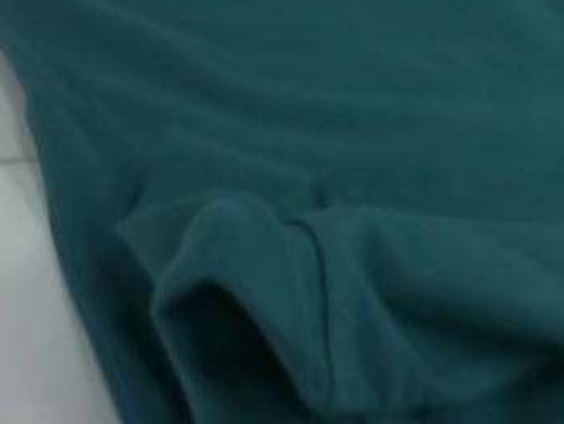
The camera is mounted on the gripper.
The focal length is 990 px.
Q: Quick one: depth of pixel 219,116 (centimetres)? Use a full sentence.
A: Pixel 219,116 has a depth from the camera of 36.9 centimetres.
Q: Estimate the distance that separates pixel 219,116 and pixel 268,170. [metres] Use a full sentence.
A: The distance separating pixel 219,116 and pixel 268,170 is roughly 0.034 metres.
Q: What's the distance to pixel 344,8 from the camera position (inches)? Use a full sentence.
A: The range from the camera to pixel 344,8 is 18.0 inches.
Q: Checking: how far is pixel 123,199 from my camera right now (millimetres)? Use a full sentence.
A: From the lens, pixel 123,199 is about 317 millimetres away.
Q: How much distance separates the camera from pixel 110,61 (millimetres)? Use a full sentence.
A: The camera sees pixel 110,61 at a depth of 375 millimetres.
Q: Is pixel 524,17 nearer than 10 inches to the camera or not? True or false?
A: false
